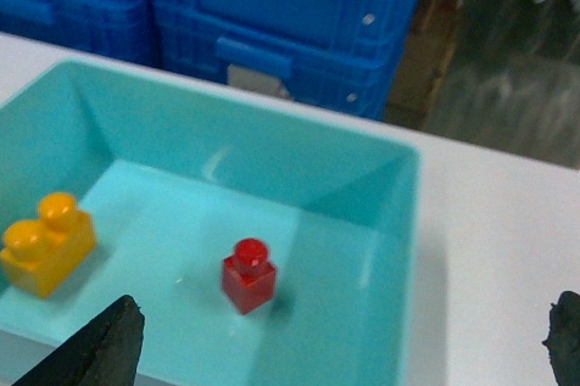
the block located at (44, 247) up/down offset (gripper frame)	133 mm down
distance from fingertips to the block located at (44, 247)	301 mm
